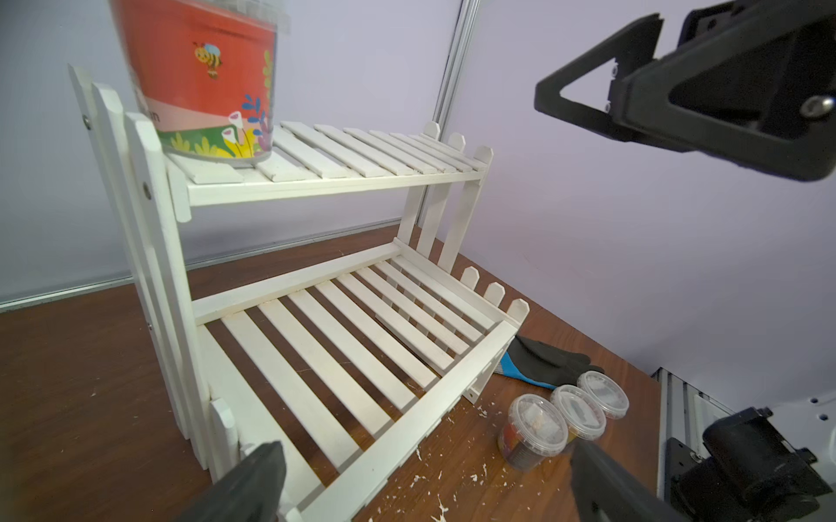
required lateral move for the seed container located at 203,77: Left
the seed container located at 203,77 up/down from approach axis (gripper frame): 104 mm up
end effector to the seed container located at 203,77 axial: 77 mm
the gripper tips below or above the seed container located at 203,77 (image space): Below
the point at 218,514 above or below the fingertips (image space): Below
